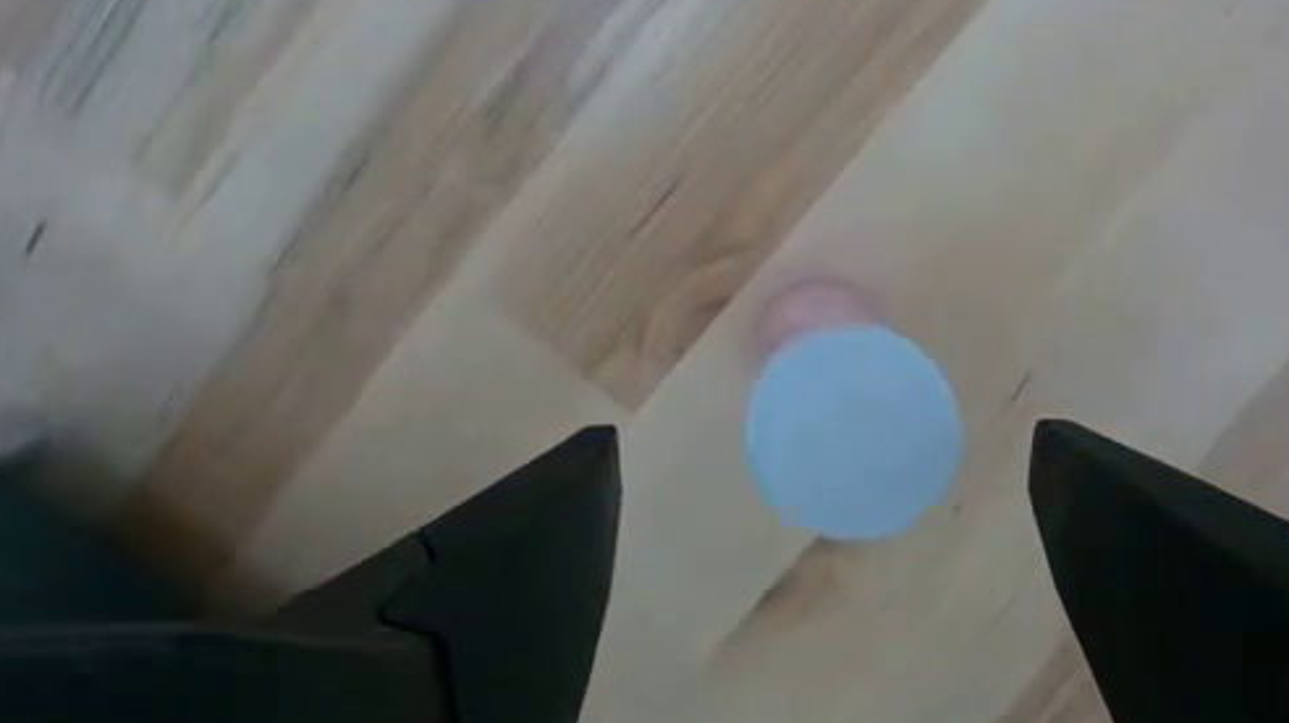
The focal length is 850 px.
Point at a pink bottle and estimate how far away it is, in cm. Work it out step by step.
Pixel: (850, 436)
Edge pixels: (747, 409), (957, 409)
Apparent span = 957 - 747 = 210 px
Actual span ≈ 2.6 cm
Distance = focal length · actual span / apparent span = 850 · 2.6 / 210 = 10.5 cm
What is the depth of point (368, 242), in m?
0.16
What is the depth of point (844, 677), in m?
0.18
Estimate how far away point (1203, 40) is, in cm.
15.4
